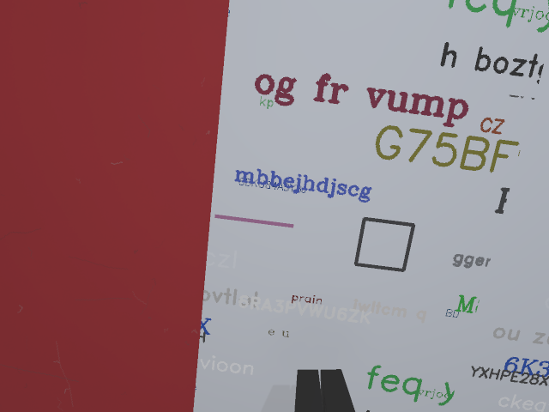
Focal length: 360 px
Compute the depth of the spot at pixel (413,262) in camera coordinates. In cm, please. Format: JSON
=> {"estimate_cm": 16.6}
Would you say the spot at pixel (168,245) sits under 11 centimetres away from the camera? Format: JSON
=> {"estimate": false}
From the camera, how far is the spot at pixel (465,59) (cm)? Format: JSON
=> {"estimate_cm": 14.7}
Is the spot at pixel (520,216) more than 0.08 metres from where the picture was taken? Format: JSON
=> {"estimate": true}
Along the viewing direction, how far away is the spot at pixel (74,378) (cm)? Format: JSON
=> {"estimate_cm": 18.5}
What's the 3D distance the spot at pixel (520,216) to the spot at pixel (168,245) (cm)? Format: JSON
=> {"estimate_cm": 16.0}
